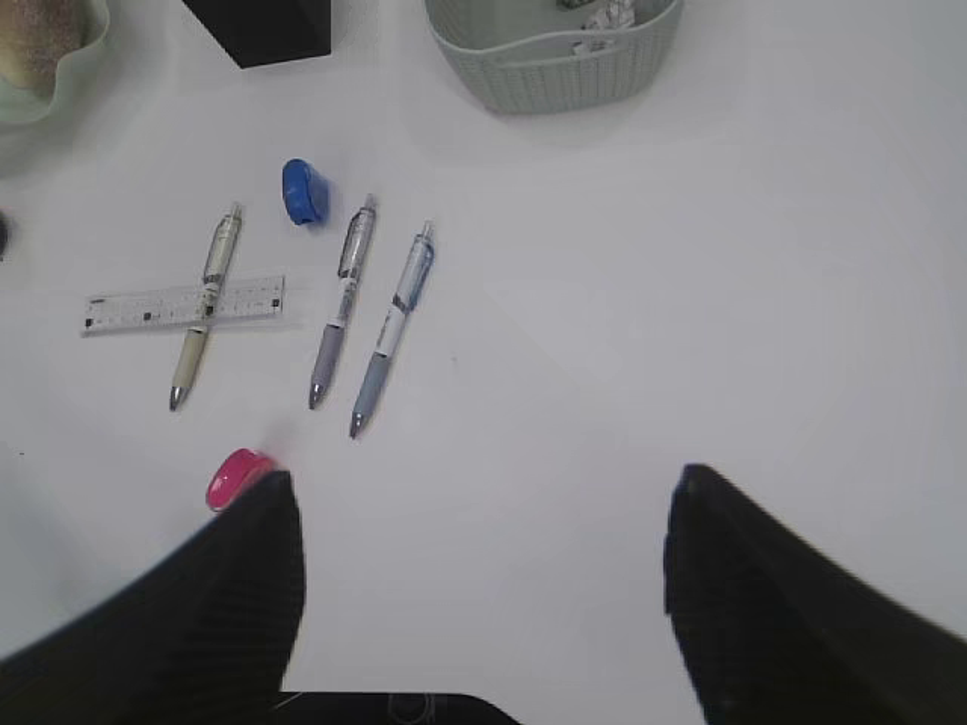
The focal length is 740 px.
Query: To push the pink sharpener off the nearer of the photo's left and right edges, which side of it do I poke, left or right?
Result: right
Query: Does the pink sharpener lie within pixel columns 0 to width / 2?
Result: yes
